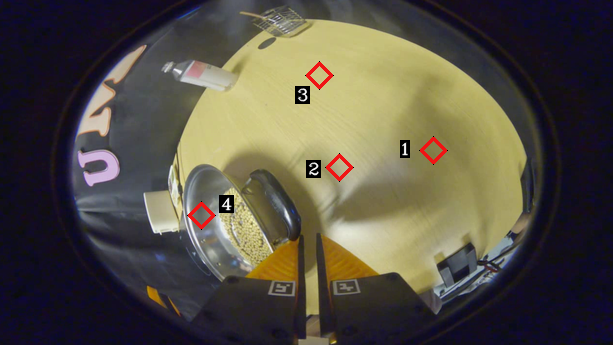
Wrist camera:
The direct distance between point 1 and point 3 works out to 7 inches.
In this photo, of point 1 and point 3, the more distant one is point 3.
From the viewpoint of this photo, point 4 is 10 inches away.
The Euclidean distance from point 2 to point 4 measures 11 inches.
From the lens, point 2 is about 7 inches away.
